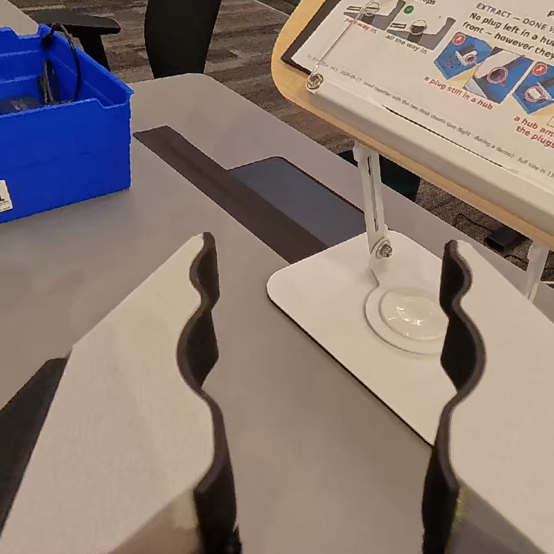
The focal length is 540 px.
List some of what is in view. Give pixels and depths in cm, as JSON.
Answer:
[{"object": "black strip", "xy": [237, 201], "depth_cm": 56.9}]

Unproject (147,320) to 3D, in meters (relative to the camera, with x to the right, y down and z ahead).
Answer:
(-0.023, 0.008, 0.103)

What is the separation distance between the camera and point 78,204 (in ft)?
1.799

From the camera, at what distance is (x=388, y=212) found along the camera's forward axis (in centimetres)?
57.3

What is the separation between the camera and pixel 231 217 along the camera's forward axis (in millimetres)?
545

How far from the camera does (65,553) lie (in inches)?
2.53

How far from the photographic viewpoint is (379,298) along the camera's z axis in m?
0.449

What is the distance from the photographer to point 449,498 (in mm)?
68

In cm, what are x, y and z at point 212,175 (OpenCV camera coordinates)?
(-6.7, -11.2, 60.9)

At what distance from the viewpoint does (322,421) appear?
363 mm

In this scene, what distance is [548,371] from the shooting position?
0.085 m
